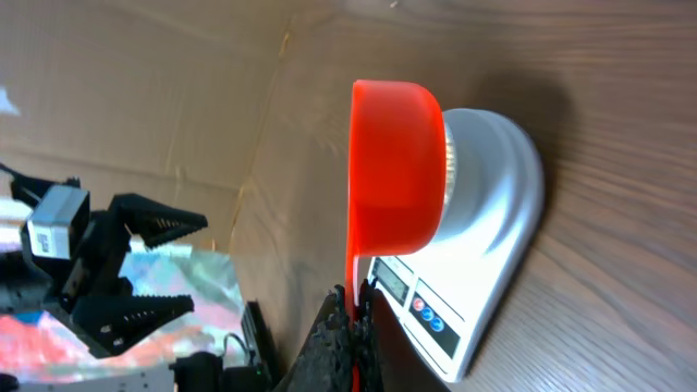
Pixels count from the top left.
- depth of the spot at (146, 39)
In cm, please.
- 84.4 cm
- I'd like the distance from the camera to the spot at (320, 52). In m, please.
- 0.729 m
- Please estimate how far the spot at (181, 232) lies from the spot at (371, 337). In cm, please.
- 34.4 cm
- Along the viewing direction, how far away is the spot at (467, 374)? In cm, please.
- 29.7 cm
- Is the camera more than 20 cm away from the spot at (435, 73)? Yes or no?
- yes
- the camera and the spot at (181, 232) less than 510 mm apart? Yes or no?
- yes
